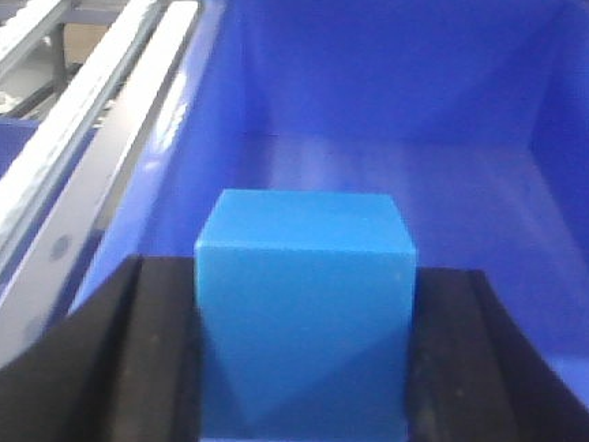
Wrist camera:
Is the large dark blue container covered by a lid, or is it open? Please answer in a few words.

It is open.

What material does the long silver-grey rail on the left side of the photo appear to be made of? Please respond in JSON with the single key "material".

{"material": "metal"}

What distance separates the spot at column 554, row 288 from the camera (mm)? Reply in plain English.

The picture puts the spot at column 554, row 288 at a depth of 533 mm.

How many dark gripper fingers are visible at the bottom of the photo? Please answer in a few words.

Two gripper fingers.

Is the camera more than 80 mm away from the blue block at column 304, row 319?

Yes

